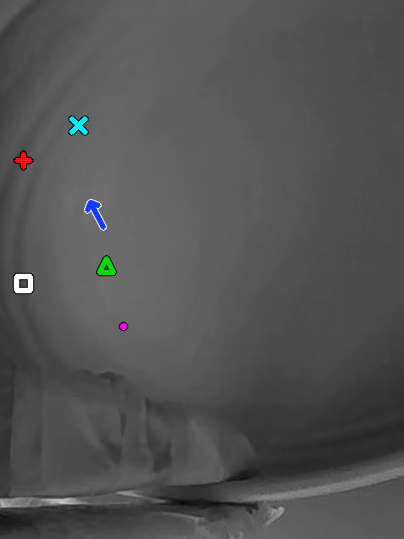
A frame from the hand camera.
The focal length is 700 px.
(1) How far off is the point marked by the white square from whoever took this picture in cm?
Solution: Roughly 17.2 centimetres.
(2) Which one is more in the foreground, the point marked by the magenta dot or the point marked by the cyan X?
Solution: It's the point marked by the magenta dot.
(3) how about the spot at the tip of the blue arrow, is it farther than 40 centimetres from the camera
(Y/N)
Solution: N
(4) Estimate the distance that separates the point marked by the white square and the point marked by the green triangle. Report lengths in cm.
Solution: About 2.0 centimetres, straight-line.
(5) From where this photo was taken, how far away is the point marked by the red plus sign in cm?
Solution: I'd estimate 18.6 centimetres.
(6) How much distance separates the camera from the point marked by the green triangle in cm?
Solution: Roughly 17.7 centimetres.
